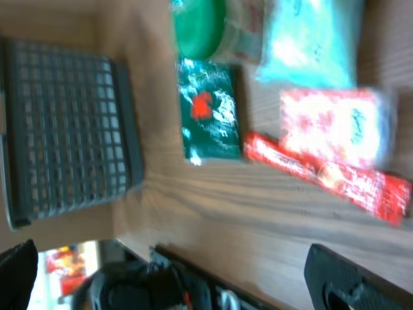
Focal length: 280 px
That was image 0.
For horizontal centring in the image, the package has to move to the left.
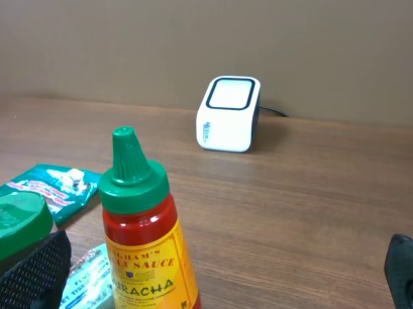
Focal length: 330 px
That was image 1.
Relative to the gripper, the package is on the left.
